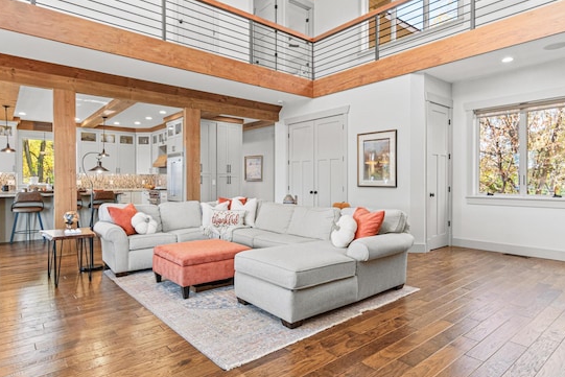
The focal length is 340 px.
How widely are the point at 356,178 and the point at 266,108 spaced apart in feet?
9.06

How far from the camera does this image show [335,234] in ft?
11.5

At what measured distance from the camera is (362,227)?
347 cm

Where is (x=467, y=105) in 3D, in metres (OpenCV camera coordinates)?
(3.23, -1.44, 5.91)

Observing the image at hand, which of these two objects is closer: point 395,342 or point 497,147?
point 395,342

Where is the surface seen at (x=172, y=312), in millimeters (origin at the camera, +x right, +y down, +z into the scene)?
(-968, 1098, 3010)

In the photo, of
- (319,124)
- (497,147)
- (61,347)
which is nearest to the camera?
(61,347)

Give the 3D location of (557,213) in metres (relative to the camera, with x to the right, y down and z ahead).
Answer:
(4.05, 0.37, 4.97)

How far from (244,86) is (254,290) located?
13.3 feet

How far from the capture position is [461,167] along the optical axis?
6.02 meters

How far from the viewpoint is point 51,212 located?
267 inches

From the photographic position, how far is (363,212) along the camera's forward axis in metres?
3.63

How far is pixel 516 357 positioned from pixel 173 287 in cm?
311

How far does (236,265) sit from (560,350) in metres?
2.52

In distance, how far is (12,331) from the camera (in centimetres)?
262

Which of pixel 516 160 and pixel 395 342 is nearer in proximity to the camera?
pixel 395 342

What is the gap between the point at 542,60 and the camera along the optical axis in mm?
4890

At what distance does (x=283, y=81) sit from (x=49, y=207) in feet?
17.0

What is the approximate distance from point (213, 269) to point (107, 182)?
8699 mm

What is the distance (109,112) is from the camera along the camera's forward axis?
7.84 m

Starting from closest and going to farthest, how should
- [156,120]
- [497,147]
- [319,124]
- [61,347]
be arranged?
[61,347]
[497,147]
[319,124]
[156,120]

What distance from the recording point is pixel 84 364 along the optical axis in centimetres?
215
